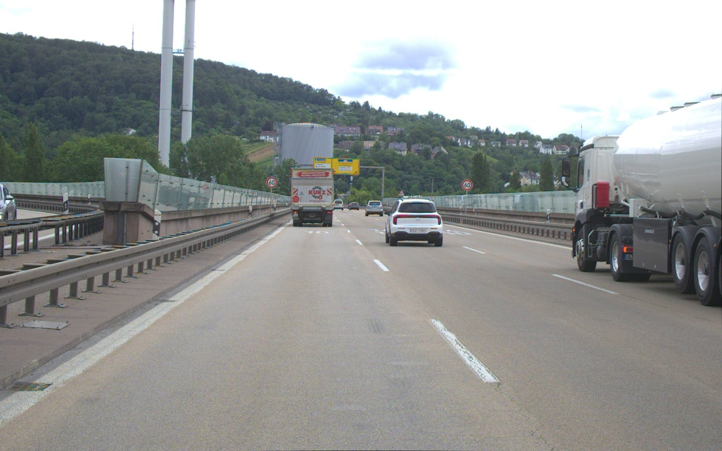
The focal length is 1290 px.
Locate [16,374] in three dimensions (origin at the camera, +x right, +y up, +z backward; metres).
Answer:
(-2.85, -1.27, -10.74)

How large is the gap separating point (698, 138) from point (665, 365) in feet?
31.0

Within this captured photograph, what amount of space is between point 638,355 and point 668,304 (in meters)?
6.94

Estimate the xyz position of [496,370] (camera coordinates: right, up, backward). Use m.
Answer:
(1.25, -1.35, -11.71)

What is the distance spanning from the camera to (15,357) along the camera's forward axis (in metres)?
11.6

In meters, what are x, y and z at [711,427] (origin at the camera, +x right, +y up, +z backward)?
(2.41, -1.41, -8.80)

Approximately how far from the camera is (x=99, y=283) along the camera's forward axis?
19108 millimetres

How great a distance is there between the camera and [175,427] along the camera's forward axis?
8.66m

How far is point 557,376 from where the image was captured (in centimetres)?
1129

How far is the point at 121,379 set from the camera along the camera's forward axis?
1095 cm

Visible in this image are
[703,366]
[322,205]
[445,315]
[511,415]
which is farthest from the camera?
[322,205]

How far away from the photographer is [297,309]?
18.3 metres

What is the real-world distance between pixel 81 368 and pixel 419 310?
7339 millimetres

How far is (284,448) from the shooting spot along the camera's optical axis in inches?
316

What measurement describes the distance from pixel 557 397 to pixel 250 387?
2518mm

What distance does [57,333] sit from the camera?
44.6 feet

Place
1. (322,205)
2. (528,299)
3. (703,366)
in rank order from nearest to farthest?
1. (703,366)
2. (528,299)
3. (322,205)

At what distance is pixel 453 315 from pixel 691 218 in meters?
6.09

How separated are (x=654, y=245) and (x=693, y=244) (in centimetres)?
367

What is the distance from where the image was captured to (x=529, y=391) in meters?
10.5

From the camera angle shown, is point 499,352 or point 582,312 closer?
point 499,352

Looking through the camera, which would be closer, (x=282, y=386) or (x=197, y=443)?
(x=197, y=443)
